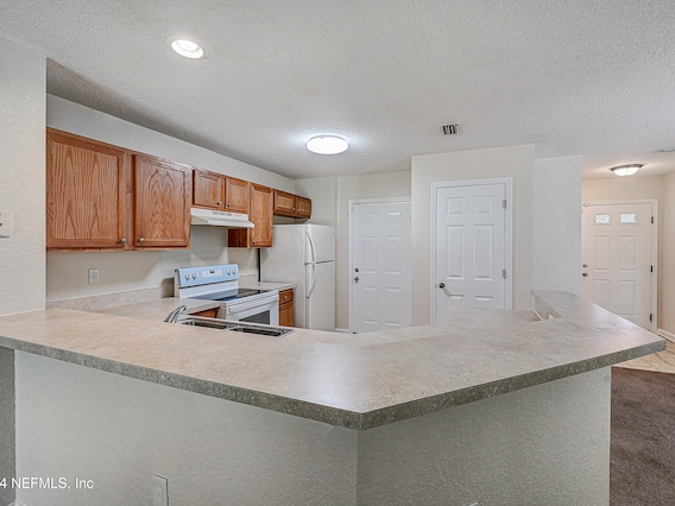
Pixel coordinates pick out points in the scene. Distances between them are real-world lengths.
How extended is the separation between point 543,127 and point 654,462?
2.54 metres

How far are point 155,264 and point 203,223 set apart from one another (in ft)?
1.84

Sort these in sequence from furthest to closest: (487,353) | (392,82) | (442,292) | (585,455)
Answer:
(442,292) → (392,82) → (585,455) → (487,353)

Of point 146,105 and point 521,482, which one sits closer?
point 521,482

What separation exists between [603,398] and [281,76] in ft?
7.37

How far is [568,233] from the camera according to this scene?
3736 mm

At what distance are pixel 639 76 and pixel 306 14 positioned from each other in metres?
2.01

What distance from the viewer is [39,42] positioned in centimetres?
171

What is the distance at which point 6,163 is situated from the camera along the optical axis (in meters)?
1.67

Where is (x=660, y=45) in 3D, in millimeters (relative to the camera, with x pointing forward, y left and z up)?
(1661, -1636, 1051)

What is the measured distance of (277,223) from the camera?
16.7 feet

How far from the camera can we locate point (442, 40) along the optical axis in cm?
167

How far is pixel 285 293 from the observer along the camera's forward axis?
160 inches

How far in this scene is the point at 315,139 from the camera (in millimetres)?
3148

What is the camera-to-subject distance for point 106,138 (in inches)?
102

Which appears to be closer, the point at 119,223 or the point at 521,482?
the point at 521,482

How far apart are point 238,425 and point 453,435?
0.64 metres

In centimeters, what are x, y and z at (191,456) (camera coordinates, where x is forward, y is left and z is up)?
(112, 48, -67)

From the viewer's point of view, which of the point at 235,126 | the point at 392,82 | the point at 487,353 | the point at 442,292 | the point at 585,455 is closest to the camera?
the point at 487,353

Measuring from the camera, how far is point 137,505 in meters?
1.23

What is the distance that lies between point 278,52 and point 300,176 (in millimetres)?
3102

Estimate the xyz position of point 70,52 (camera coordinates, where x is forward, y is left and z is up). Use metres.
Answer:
(1.81, 1.41, 1.06)

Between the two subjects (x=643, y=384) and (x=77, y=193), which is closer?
(x=77, y=193)
